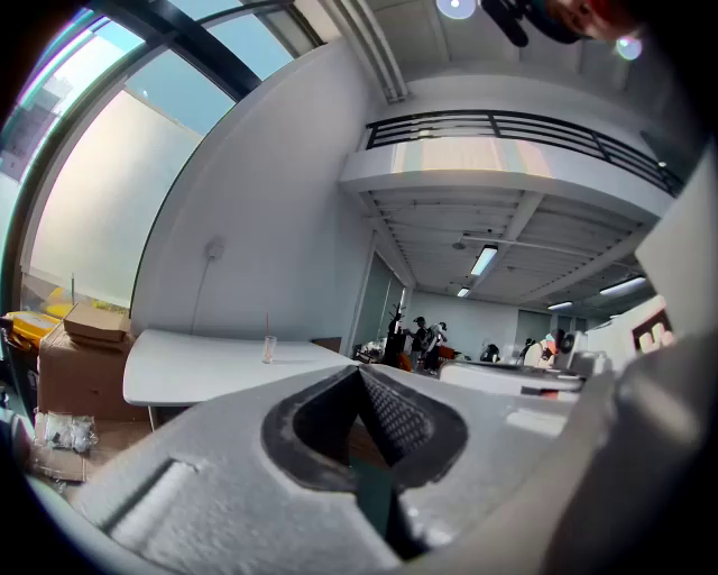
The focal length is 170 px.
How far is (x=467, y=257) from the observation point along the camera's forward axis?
304.0 cm

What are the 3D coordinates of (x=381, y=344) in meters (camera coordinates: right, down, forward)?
(0.617, 1.575, 4.388)

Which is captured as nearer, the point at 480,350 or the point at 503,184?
the point at 503,184

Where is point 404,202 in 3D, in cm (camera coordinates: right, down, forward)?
(60.7, -111.3, 209.4)

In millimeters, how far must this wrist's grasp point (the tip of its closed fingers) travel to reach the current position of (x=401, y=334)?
3934

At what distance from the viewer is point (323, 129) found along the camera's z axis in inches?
51.25

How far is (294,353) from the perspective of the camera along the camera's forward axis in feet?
3.295

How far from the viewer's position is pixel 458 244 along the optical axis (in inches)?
80.99

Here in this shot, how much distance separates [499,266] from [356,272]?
3.074 meters

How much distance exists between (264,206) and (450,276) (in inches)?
179.40

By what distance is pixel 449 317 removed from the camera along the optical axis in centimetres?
460.4

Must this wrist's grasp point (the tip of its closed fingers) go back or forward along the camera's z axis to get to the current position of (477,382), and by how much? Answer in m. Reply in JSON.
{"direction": "back", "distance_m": 0.025}

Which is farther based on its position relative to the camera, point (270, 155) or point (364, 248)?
point (364, 248)

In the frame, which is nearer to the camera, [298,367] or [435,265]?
[298,367]

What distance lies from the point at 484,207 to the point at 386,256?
2054 mm

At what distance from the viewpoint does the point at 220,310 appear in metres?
0.882

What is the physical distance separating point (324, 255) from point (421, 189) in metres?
1.359

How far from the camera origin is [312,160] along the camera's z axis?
4.238ft

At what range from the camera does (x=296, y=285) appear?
4.673 feet

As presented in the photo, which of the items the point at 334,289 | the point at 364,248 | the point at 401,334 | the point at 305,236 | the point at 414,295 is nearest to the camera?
the point at 305,236

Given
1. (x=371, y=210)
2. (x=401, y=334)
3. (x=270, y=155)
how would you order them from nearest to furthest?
(x=270, y=155) → (x=371, y=210) → (x=401, y=334)

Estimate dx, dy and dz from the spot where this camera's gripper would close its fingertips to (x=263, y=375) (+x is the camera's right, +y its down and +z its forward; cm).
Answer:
(-41.0, 32.5, 49.7)

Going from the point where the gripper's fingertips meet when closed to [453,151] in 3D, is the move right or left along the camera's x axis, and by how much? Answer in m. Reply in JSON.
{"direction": "right", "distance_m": 0.826}

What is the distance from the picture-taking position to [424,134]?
1537 mm

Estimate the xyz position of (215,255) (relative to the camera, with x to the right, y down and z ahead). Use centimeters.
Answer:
(-84.0, -17.8, 81.4)

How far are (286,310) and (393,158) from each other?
1.719m

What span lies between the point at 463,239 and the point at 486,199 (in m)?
0.670
